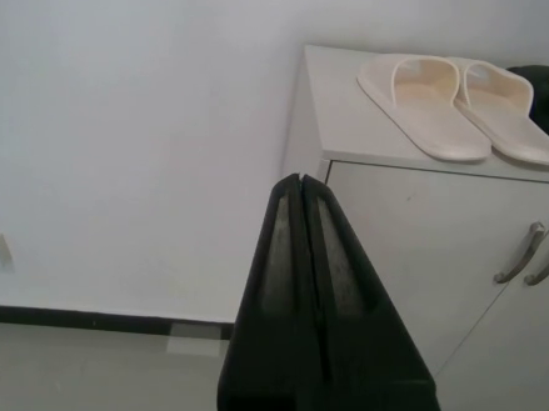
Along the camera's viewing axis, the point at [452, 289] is 52.1 centimetres out.
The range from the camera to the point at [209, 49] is 62.9 centimetres.
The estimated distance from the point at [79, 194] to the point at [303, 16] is 53.0 centimetres.
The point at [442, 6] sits 60.7 centimetres from the camera.
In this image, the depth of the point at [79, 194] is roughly 78.8 centimetres.
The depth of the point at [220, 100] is 67.8 centimetres.
